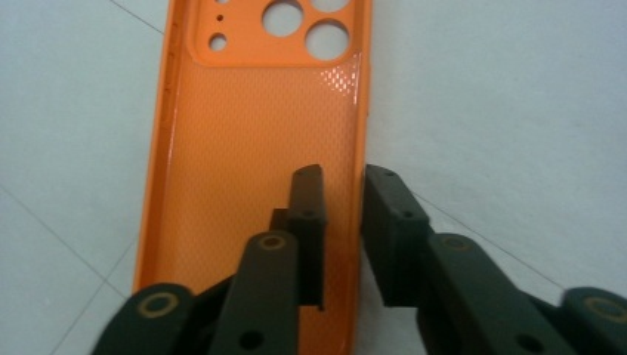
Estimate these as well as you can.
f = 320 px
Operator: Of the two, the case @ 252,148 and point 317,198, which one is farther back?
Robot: The case @ 252,148
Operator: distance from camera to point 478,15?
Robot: Roughly 12 centimeters
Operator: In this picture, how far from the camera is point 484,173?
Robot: Roughly 11 centimeters
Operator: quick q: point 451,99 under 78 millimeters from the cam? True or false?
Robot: False
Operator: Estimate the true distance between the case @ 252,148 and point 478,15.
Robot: Roughly 9 centimeters
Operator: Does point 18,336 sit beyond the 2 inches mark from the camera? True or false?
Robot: True
